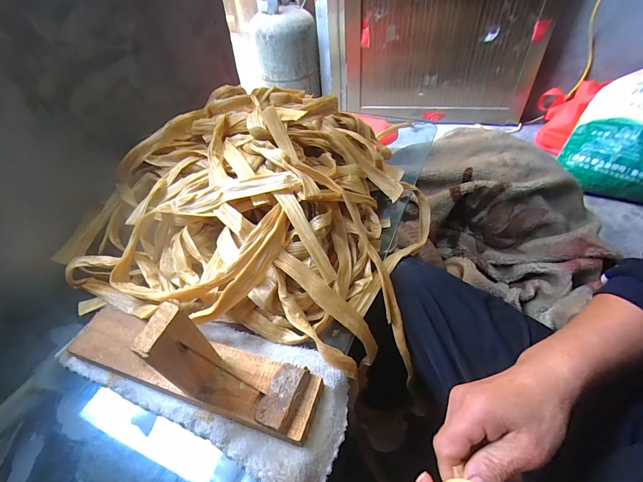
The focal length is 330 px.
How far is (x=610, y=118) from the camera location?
119.6 cm

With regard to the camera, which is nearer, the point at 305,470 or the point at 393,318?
the point at 305,470

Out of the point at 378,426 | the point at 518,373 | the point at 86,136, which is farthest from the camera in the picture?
the point at 378,426

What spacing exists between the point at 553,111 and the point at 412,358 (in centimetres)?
171.1

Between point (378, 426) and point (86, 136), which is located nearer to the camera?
point (86, 136)

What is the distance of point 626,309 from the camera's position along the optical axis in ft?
0.963

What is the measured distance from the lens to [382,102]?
189.6 centimetres

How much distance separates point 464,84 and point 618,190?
2.636 ft

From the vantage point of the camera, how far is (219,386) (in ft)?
1.041

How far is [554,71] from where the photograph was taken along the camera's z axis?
1.524 meters

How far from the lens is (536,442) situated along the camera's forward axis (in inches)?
9.16

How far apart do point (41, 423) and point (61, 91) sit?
446mm

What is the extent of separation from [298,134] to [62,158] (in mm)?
363

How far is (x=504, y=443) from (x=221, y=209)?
13.87 inches

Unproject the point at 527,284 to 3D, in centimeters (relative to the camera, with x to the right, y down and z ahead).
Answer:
(43.2, 9.1, 69.1)

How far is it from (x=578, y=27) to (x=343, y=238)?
1739mm

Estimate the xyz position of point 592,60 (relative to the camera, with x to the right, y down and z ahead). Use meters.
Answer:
(1.189, -0.793, 1.444)

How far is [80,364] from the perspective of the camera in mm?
359

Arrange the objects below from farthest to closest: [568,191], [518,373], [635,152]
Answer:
1. [635,152]
2. [568,191]
3. [518,373]

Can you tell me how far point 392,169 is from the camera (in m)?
0.525

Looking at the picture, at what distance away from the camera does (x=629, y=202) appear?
3.851 feet

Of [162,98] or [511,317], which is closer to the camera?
[511,317]

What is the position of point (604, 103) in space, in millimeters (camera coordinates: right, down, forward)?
(1056, -513, 1228)
